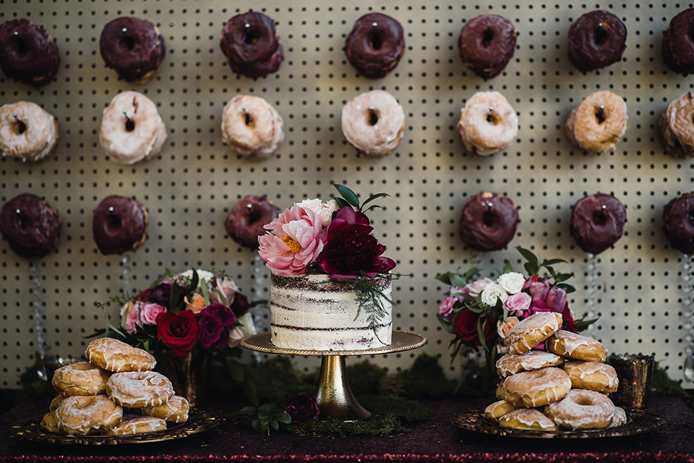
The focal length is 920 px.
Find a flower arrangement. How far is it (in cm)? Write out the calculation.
Pixel: (502, 304)
Opposite edges: (442, 323), (570, 286)
Span in the image = √((570 - 442)² + (323 - 286)²) = 133 px
Physical span ≈ 18.5 cm
Depth = focal length × physical span / span in the image = 920 × 18.5 / 133 = 128.0 cm
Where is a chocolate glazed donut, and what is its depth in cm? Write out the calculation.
Pixel: (251, 45)
Opposite edges: (234, 16), (268, 73)
Span in the image = √((268 - 234)² + (73 - 16)²) = 66 px
Physical span ≈ 10.0 cm
Depth = focal length × physical span / span in the image = 920 × 10.0 / 66 = 139.4 cm
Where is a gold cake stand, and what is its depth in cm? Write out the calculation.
Pixel: (335, 370)
Opposite edges: (241, 344), (426, 343)
Span in the image = √((426 - 241)² + (344 - 343)²) = 185 px
Physical span ≈ 23.8 cm
Depth = focal length × physical span / span in the image = 920 × 23.8 / 185 = 118.4 cm
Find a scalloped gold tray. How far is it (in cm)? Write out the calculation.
Pixel: (624, 430)
Opposite edges: (453, 424), (661, 425)
Span in the image = √((661 - 453)² + (425 - 424)²) = 208 px
Physical span ≈ 25.0 cm
Depth = focal length × physical span / span in the image = 920 × 25.0 / 208 = 110.6 cm
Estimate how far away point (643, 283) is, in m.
1.42
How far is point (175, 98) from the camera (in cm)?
146.1
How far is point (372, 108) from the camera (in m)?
1.37
